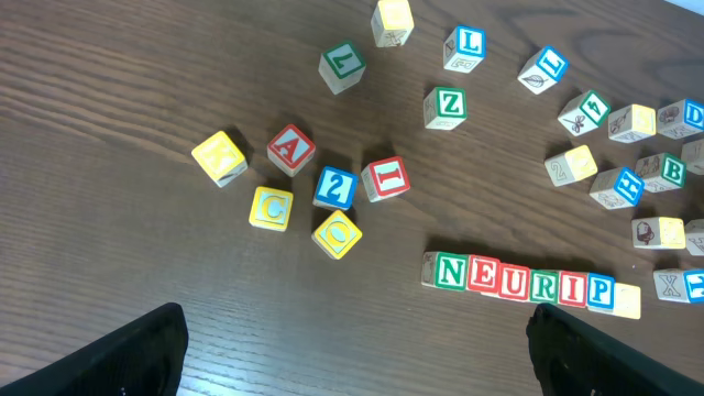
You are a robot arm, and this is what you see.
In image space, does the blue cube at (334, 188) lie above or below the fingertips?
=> In the shot, the blue cube at (334, 188) is above the fingertips.
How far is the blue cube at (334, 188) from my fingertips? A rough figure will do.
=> About 20 cm straight-line.
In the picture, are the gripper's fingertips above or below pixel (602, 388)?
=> The gripper's fingertips appear above pixel (602, 388) in the picture.
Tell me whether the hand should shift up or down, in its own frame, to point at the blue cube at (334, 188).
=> You'd move down.
